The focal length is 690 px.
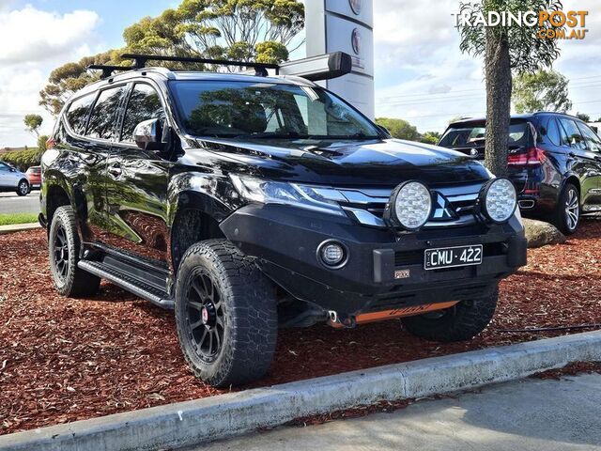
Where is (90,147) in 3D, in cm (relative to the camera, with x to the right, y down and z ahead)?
(-171, -64, 559)

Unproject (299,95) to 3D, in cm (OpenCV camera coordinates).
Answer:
(-1, -98, 519)

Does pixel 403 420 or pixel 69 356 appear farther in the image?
pixel 69 356

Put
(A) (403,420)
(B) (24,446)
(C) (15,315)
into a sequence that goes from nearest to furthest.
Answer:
1. (B) (24,446)
2. (A) (403,420)
3. (C) (15,315)

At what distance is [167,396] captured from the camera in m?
3.74

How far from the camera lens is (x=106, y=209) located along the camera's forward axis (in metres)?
5.27

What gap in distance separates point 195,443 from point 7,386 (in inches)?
51.6

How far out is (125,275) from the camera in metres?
5.12

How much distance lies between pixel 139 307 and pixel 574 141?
7.09m

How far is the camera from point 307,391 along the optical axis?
11.8 ft

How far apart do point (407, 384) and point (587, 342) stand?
4.81 ft

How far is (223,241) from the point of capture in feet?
12.5

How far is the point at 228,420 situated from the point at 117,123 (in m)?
2.82

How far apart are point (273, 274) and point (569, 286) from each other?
4.19 metres

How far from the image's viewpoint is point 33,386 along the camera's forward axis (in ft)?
12.8

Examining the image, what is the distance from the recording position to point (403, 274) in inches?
137

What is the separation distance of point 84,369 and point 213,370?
96 centimetres

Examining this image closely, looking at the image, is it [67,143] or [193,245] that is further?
[67,143]

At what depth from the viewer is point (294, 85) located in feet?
17.3

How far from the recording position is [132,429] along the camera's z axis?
3168mm

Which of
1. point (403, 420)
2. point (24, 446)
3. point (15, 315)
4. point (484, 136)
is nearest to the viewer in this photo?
point (24, 446)

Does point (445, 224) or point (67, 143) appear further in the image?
point (67, 143)

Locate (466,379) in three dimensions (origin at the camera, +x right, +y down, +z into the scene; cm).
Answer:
(98, 91, 407)
